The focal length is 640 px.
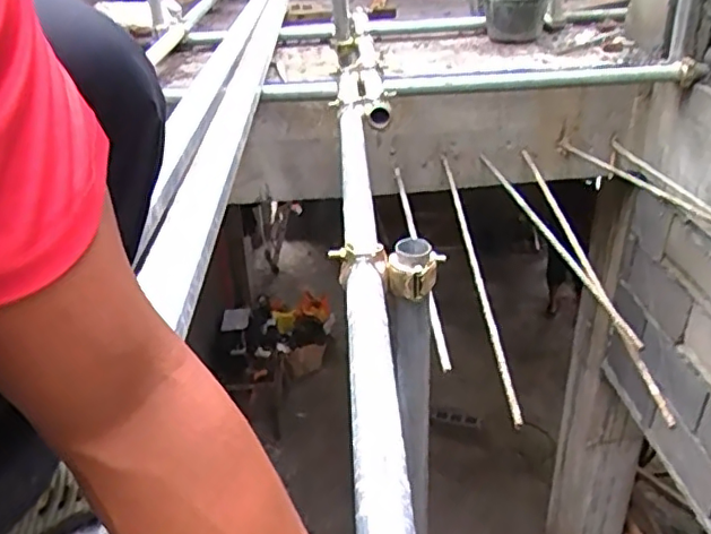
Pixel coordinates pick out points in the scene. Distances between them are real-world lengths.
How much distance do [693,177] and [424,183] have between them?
1080 millimetres

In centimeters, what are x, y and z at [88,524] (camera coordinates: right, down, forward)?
(-22.4, 21.6, 55.2)

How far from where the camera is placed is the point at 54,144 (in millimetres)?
265

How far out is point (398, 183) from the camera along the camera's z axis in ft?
8.773

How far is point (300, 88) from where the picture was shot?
223.3 cm

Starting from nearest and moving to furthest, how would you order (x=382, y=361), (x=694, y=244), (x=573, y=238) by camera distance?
(x=382, y=361) → (x=573, y=238) → (x=694, y=244)

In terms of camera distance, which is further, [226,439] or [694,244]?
[694,244]

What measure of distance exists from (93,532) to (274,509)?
0.291 m

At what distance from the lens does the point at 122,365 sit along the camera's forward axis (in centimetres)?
28.7

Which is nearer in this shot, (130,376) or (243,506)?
(130,376)

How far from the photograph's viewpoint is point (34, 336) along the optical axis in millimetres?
266

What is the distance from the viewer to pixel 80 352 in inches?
10.76

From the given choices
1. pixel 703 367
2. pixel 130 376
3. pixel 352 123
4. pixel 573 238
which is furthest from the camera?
pixel 703 367

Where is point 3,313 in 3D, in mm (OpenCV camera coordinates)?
(-140, 19, 263)

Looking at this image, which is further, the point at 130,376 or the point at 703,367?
the point at 703,367

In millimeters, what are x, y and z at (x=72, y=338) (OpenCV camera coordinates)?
(-116, 30, 271)

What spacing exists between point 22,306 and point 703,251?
2.647m

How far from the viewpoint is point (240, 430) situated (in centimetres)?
33.4

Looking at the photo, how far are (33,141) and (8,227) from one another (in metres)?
0.035

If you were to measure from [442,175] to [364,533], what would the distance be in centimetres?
235.0

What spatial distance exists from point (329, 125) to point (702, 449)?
6.348 ft

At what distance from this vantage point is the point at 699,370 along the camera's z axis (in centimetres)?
234.6

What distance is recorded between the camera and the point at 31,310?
26.5 cm
